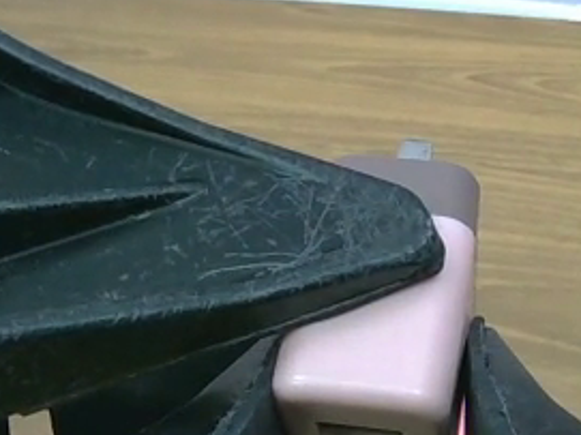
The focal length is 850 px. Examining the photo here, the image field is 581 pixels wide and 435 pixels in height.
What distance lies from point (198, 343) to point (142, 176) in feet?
0.09

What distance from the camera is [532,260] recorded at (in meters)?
0.44

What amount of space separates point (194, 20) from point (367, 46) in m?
0.15

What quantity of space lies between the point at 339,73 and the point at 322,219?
18.70 inches

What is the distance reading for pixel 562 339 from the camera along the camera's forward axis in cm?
40.8

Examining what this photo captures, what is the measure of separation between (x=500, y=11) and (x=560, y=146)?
0.14 metres

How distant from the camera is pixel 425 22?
600 mm

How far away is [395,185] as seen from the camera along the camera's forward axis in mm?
128

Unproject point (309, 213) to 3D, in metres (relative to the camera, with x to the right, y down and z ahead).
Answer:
(0.003, -0.001, 0.123)

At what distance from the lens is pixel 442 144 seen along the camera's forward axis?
20.32 inches

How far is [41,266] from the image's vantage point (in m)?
0.12

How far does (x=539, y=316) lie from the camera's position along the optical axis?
1.379 feet

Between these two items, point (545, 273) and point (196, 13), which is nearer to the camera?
point (545, 273)

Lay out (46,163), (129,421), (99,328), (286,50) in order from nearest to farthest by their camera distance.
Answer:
(99,328) < (46,163) < (129,421) < (286,50)

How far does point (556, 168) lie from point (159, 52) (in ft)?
1.06

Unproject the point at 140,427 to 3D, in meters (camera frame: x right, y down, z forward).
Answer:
(-0.028, 0.040, 0.166)

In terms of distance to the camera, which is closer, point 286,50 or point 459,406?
point 459,406

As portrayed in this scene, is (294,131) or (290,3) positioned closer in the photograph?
(294,131)

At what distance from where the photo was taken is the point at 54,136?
136 millimetres

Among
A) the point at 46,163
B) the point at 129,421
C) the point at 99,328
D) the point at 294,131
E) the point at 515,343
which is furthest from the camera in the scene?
the point at 294,131

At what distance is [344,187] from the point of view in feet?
0.41

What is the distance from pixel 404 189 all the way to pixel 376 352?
0.083 feet

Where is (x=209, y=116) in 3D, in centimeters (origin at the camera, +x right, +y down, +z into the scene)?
(-5.4, -6.9, 59.4)
